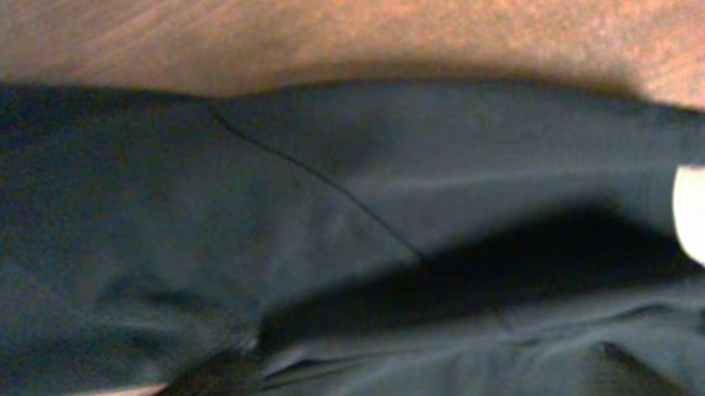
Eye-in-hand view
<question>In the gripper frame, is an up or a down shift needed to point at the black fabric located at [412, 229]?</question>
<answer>down</answer>
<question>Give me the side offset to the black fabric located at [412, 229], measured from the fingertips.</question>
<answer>left 0.5 centimetres</answer>
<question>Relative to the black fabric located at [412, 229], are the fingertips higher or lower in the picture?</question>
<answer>lower</answer>
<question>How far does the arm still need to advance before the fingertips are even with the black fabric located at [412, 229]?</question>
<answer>10.4 centimetres</answer>
